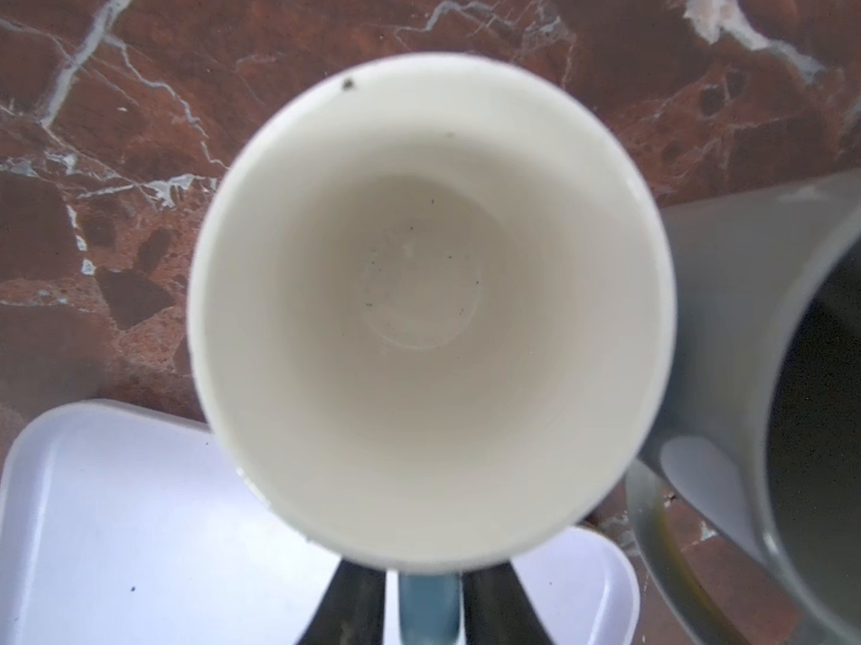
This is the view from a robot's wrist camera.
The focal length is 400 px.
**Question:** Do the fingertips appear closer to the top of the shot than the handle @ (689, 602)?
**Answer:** Yes.

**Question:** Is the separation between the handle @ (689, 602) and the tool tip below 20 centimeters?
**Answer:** Yes.

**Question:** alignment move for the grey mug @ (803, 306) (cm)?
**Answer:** That's 5.7 centimeters right and 6.0 centimeters up.

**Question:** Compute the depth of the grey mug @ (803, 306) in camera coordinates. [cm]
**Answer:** Estimated at 5.8 centimeters.

